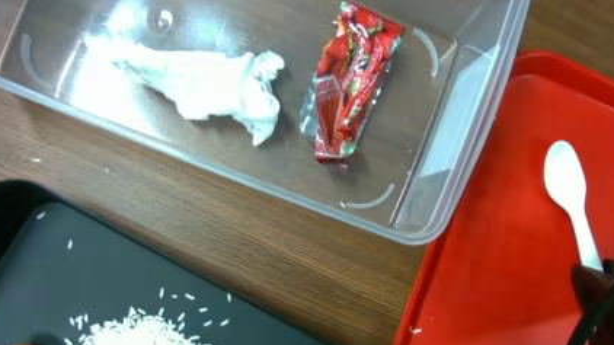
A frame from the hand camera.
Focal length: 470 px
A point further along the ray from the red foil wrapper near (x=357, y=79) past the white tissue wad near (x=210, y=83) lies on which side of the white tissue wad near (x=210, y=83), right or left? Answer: left
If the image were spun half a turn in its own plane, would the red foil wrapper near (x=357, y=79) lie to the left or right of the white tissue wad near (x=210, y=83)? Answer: left
